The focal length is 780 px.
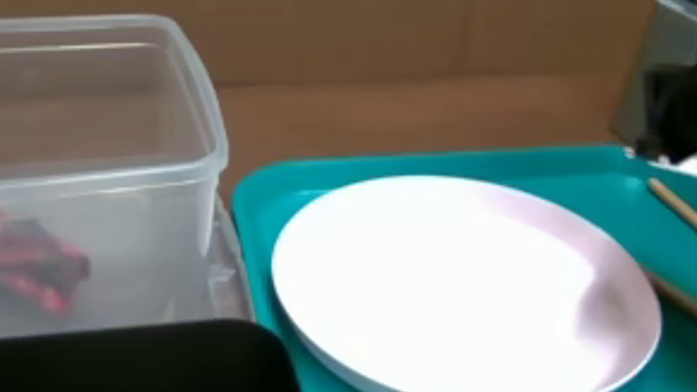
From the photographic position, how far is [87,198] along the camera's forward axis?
0.932 feet

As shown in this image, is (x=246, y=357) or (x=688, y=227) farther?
(x=688, y=227)

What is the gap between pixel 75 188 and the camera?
28.1 centimetres

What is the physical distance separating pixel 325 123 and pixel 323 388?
0.905 ft

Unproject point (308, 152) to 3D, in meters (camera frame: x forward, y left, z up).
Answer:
(0.535, 0.028, 0.030)

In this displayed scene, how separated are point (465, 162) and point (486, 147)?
5.9 centimetres

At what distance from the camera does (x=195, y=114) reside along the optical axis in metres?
0.349

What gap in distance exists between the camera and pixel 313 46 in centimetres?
62.8

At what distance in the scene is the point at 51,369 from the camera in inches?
11.68

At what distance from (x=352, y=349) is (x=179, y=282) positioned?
86 mm

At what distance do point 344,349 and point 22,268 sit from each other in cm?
14.3

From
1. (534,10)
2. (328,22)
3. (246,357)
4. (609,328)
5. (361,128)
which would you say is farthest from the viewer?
(534,10)

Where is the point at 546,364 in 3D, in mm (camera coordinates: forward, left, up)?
(361, -89, -76)

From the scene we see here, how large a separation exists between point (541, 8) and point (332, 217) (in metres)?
0.344

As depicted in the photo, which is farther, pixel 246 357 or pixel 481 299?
pixel 481 299

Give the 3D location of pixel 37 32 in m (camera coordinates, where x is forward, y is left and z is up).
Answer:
(0.416, 0.171, 0.090)

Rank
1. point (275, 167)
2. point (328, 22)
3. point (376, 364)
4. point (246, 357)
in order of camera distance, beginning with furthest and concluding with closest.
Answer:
point (328, 22)
point (275, 167)
point (376, 364)
point (246, 357)

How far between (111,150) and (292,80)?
0.210 m

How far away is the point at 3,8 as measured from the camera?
54.8cm

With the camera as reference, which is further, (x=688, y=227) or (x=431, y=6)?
(x=431, y=6)

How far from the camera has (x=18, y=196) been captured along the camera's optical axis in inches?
10.84

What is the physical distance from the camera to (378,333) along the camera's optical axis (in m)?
0.368

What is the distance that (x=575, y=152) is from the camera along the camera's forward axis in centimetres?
52.8
